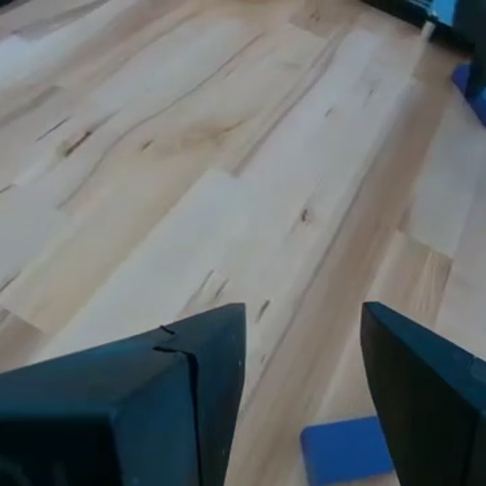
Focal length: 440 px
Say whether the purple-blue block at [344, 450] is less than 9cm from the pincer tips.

no

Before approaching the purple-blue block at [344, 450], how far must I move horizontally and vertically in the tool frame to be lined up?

2.8cm to the right, then 10.4cm down

